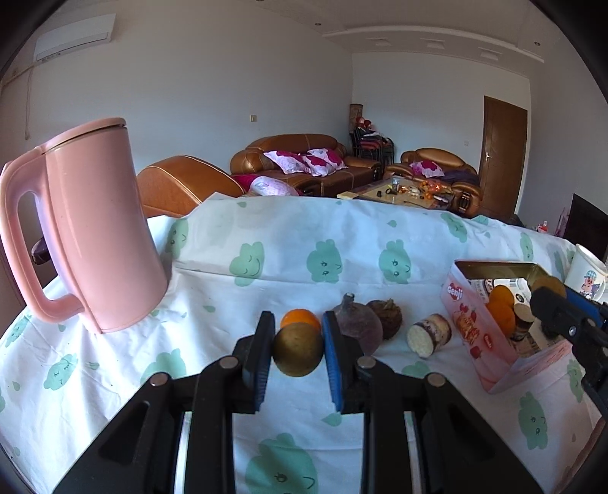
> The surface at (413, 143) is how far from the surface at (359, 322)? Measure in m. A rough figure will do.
It's about 4.52 meters.
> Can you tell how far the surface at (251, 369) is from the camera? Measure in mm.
Roughly 75 millimeters.
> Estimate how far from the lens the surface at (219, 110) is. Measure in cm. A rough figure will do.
Depth: 206 centimeters.
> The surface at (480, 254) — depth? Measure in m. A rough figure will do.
Roughly 0.27 meters.
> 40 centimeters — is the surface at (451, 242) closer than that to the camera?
Yes
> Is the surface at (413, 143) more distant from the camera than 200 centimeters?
Yes
